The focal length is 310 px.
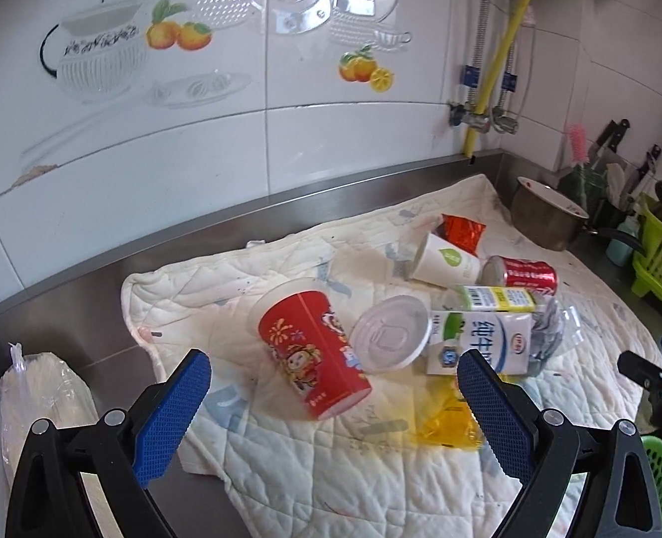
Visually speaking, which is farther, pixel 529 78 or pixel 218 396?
pixel 529 78

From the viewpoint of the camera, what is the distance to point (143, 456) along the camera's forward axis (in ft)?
0.191

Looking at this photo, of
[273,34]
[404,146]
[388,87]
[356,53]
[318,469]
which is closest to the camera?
[318,469]

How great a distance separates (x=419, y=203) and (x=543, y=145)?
0.416m

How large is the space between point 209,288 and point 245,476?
19.8cm

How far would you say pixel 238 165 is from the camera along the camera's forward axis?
319 mm

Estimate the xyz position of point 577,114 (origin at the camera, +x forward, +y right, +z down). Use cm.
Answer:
(48.4, 58.8, -36.8)

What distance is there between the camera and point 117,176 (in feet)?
0.773

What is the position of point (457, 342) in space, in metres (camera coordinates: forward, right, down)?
(0.276, 0.122, 0.072)

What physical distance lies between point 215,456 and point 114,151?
0.292 m

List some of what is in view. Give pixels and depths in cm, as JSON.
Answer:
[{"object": "toppled red printed plastic cup", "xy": [314, 354], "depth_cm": 24.9}]

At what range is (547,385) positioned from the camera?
28.2cm

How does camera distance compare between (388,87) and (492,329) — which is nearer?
(492,329)

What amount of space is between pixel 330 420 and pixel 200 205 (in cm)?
26.1

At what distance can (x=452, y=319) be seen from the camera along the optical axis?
11.01 inches

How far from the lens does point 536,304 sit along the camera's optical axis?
31.9 centimetres

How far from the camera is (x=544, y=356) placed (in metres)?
0.278

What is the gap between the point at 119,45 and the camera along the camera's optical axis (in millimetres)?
165
